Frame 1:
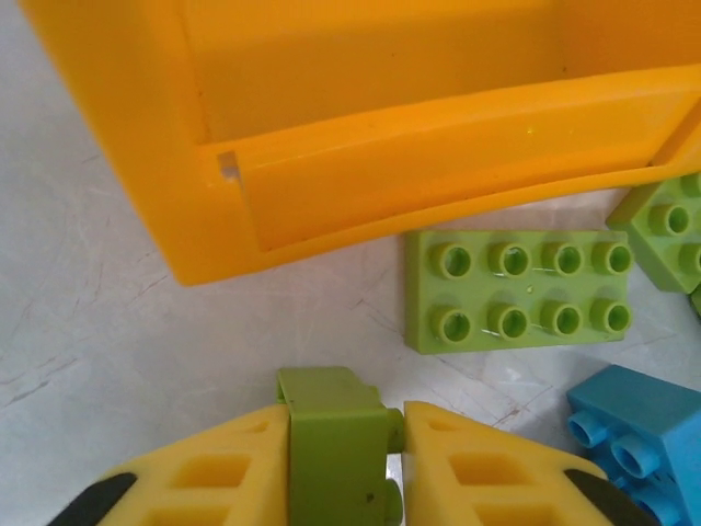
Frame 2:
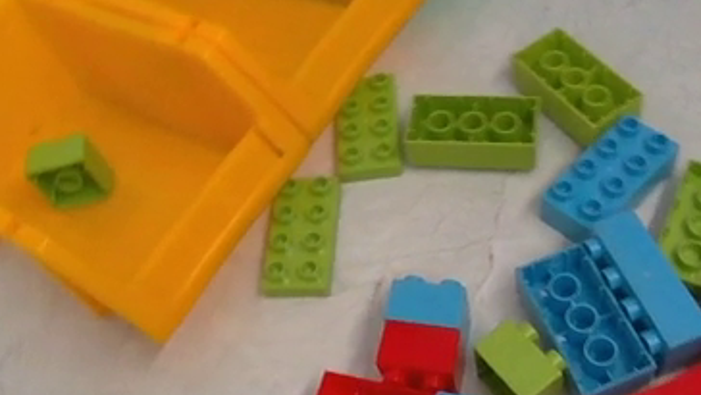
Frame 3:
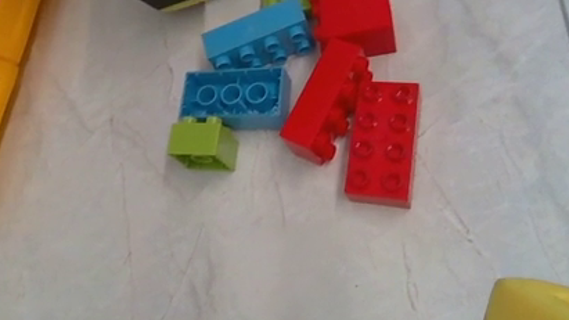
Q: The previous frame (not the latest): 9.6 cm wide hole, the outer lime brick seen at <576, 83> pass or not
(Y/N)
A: Y
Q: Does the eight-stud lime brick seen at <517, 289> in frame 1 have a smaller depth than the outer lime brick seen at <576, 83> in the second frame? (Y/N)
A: Y
